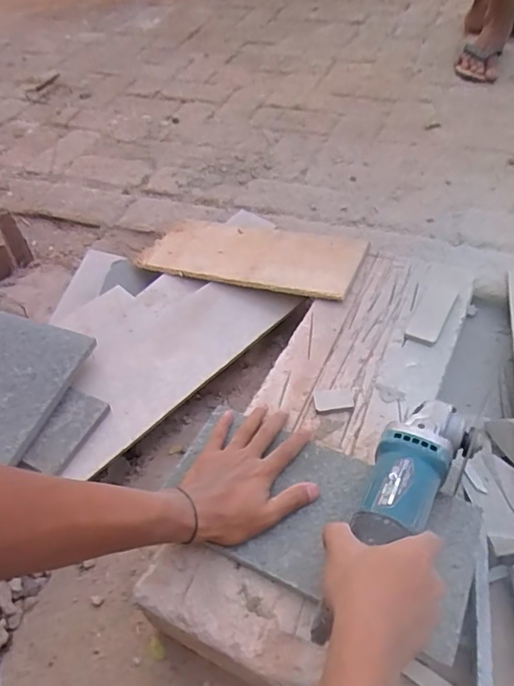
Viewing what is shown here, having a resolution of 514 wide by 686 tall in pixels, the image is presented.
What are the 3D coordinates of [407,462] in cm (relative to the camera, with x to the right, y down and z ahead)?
(13.2, 10.5, 44.6)

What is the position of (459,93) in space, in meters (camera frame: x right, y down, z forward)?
(0.500, -0.616, 1.283)

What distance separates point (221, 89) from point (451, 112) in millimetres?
598

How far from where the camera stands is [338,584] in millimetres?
345

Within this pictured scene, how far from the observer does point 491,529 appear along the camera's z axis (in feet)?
1.747

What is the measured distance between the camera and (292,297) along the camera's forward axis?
0.761m

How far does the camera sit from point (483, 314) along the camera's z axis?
0.815 m

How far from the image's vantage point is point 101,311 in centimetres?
75.4

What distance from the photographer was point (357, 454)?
1.810ft

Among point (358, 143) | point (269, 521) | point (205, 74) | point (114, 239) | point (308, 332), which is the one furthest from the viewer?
point (205, 74)

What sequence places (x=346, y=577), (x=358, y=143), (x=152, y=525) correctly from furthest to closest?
(x=358, y=143), (x=152, y=525), (x=346, y=577)

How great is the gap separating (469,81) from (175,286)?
1.025m

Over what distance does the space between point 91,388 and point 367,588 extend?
46.4 centimetres

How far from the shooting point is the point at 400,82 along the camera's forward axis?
135.9 centimetres

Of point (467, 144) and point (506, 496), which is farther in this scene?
point (467, 144)

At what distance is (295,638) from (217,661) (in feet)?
0.403

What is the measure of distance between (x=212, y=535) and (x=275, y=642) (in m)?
0.104

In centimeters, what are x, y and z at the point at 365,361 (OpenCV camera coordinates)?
(13.8, 2.4, 65.0)

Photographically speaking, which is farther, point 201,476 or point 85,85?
point 85,85

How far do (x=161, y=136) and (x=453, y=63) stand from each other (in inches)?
32.57

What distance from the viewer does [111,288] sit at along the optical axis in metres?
0.784

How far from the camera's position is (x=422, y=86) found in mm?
1327

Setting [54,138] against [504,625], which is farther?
[54,138]
